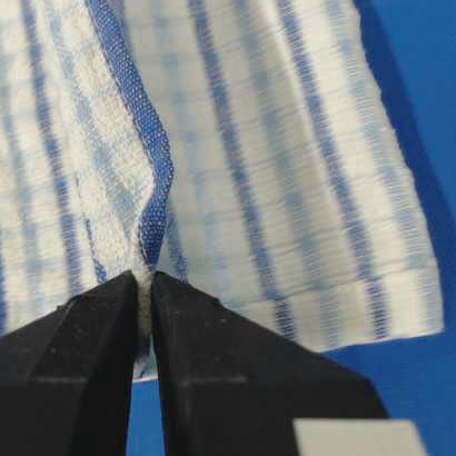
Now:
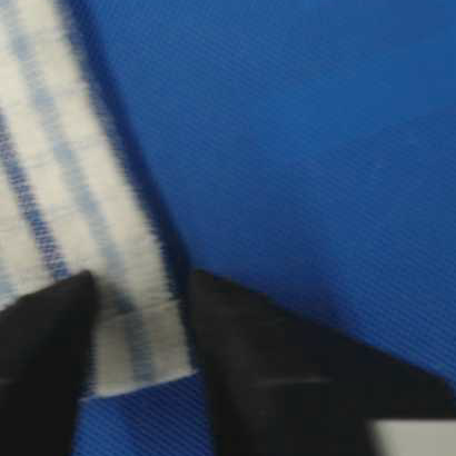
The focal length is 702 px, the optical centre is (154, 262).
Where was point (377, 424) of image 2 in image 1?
on the gripper
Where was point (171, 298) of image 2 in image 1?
moved
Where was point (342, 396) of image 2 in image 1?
on the gripper
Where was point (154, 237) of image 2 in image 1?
moved
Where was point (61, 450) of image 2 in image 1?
on the gripper
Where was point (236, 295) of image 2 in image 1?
on the gripper
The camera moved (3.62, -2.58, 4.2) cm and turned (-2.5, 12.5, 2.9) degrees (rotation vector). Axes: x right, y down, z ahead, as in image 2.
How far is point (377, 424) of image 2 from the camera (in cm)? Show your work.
Same point in image 1: it moves with the camera, so can't triangulate
Depth ≈ 7.5 cm
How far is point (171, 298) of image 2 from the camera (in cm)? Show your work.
Same point in image 1: it moved, so can't triangulate
Depth ≈ 15.9 cm
